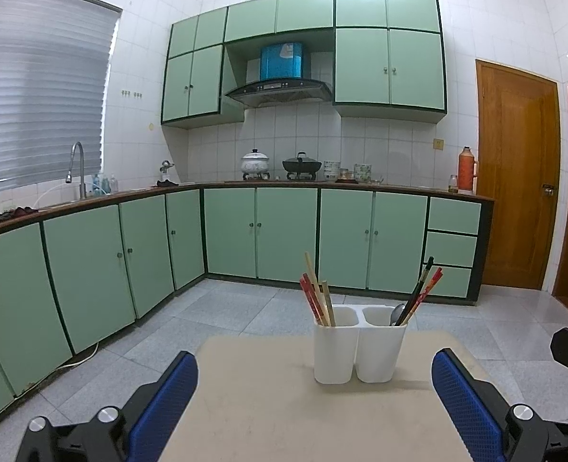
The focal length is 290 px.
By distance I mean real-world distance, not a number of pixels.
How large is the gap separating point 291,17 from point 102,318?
2376mm

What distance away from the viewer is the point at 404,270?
1.84 meters

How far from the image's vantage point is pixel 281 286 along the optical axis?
217.5 cm

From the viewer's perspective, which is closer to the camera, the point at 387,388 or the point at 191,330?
the point at 387,388

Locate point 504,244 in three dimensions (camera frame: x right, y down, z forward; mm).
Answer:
(1894, 60, 2003)

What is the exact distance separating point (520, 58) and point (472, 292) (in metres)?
2.17

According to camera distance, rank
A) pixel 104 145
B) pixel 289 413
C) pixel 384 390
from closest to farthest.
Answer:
pixel 289 413 → pixel 384 390 → pixel 104 145

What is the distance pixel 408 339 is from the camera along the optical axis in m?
0.56

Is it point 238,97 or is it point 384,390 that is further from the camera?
point 238,97

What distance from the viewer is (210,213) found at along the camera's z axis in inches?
88.21

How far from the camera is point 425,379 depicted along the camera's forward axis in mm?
427

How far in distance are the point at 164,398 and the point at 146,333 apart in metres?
1.67

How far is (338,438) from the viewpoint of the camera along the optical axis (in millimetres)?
320

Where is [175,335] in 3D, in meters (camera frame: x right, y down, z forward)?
(-0.624, 0.563, 1.486)

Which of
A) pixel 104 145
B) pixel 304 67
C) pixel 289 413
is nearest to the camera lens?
pixel 289 413

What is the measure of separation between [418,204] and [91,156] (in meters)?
2.26

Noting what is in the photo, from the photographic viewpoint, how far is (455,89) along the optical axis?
75.65 inches

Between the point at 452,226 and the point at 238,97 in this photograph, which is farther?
the point at 238,97

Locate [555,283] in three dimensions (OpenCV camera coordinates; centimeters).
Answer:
(243.0, 38.5, 174.5)

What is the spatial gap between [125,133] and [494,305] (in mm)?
3136

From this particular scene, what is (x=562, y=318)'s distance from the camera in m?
1.38

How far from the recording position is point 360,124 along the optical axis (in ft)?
7.39

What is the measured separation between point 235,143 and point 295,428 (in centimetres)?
258.9
